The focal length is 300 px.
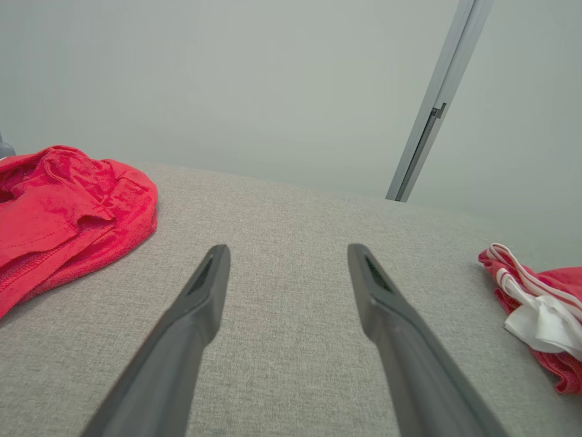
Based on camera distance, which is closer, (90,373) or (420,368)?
(420,368)

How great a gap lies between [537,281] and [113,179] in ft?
1.43

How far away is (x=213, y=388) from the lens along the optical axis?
171 millimetres

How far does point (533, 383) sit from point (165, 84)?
780 mm

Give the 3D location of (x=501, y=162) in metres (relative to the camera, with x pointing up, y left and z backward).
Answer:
(0.146, -0.549, -0.757)

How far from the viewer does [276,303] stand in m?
0.23

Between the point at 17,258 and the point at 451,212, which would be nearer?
the point at 17,258

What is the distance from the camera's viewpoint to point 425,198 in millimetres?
809

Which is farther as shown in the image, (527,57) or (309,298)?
(527,57)

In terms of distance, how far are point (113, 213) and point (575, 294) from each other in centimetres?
41.2

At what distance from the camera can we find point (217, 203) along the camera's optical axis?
14.32 inches

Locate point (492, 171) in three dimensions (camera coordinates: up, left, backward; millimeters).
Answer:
(125, -535, -769)

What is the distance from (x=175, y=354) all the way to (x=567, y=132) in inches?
39.39

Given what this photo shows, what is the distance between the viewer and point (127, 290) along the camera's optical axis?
0.726 feet

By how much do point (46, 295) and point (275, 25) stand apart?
630mm

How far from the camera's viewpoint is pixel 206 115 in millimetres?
703

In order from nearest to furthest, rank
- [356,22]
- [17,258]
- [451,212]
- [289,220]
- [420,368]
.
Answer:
1. [420,368]
2. [17,258]
3. [289,220]
4. [451,212]
5. [356,22]

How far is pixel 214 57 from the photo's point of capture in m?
0.65

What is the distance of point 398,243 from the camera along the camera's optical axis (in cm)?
34.3

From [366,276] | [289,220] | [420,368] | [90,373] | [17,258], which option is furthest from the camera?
[289,220]

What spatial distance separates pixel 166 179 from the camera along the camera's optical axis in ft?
1.36

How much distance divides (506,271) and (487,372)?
0.11 metres

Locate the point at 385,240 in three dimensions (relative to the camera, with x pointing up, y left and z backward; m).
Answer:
(-0.025, -0.111, -0.345)
